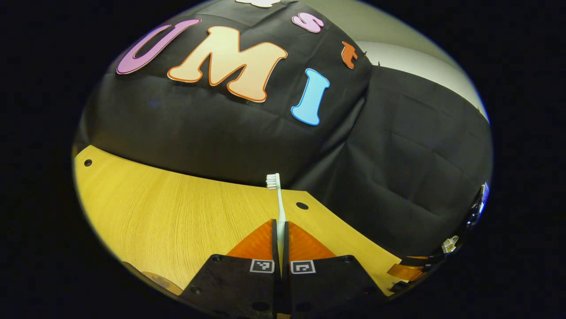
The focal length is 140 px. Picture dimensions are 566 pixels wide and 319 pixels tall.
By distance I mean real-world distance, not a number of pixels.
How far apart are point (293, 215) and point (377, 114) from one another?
71.1 cm

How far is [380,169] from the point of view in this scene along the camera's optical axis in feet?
1.99

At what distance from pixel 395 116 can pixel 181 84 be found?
3.278ft

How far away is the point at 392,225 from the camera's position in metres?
0.51

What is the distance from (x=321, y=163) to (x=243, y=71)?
1.887 ft

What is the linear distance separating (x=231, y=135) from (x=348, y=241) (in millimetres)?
508

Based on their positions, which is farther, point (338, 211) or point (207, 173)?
point (338, 211)

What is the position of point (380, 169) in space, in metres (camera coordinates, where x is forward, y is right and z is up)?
(0.607, 0.501, -0.038)

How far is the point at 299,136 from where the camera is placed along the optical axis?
559 mm

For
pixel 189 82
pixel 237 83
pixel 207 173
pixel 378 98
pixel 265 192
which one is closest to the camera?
pixel 189 82

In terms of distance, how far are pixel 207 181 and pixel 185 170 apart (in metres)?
0.09

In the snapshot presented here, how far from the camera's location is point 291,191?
607 millimetres

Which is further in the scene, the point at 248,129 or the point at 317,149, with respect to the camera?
the point at 317,149

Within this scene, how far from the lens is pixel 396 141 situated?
1.922 ft

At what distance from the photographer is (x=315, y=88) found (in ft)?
1.71

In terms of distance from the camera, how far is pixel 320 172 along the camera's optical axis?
68.9 centimetres

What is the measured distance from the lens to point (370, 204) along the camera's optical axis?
61.0 cm

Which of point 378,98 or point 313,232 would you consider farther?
point 378,98

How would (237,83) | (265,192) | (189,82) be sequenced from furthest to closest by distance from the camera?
(265,192) > (237,83) > (189,82)

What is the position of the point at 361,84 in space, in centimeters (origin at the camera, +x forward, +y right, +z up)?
(65.1, 48.4, 55.5)

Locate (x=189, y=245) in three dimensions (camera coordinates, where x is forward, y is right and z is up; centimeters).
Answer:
(17.0, -16.8, -16.7)

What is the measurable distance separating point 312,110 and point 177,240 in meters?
0.64

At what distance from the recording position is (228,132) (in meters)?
0.42
